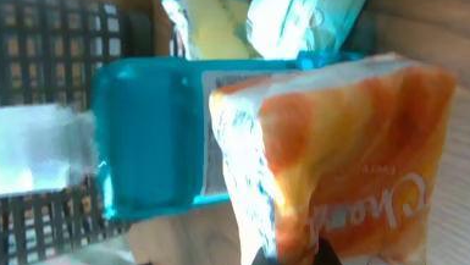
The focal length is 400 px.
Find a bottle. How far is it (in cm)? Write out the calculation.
Pixel: (137, 142)
Opposite edges: (133, 59), (133, 220)
Size in pixels = 220 - 59 = 161 px
Real size: about 6.6 cm
Depth = focal length * real size / size in pixels = 400 * 6.6 / 161 = 16.4 cm
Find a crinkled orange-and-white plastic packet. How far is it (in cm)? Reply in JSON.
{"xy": [330, 132], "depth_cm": 8.6}
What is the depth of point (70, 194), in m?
0.526
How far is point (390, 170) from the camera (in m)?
0.102
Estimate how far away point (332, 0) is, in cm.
20.5
